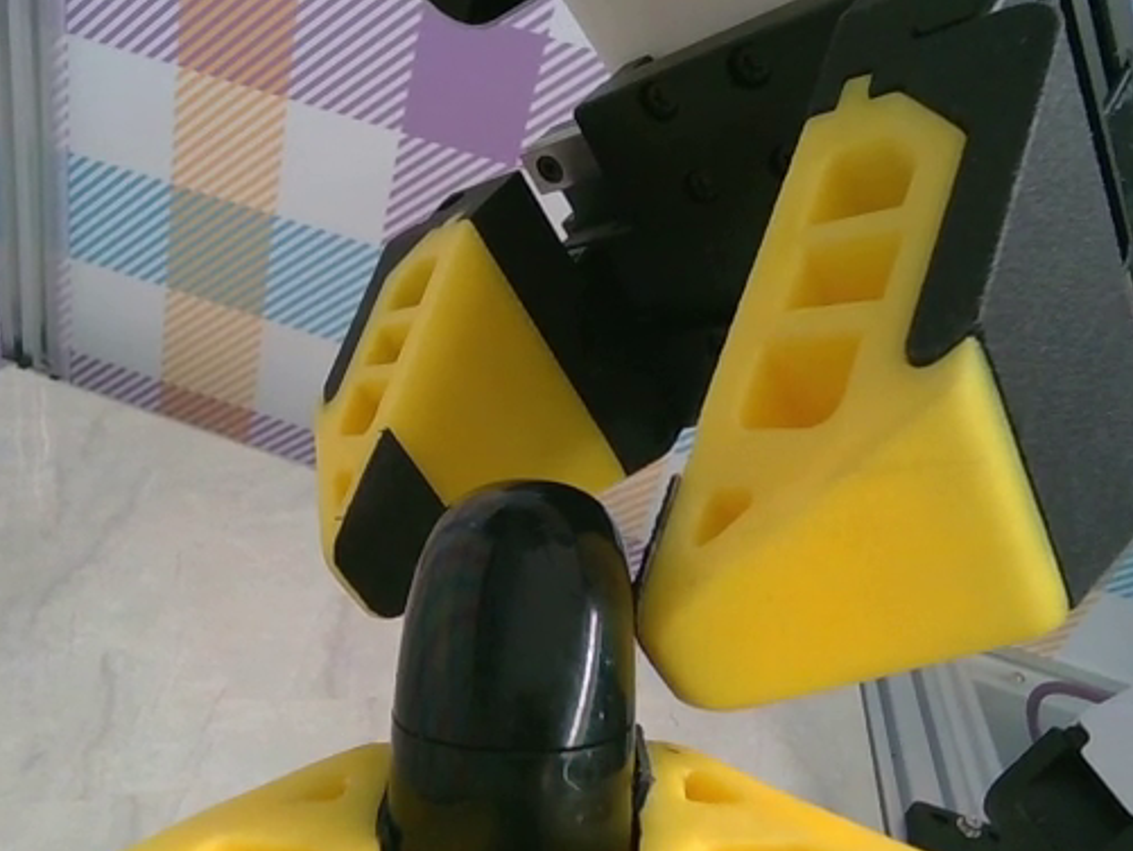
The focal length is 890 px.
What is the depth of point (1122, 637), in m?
0.702
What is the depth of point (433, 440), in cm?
13.8
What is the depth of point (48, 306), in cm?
75.9
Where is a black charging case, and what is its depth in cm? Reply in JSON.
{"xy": [507, 759], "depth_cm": 6.6}
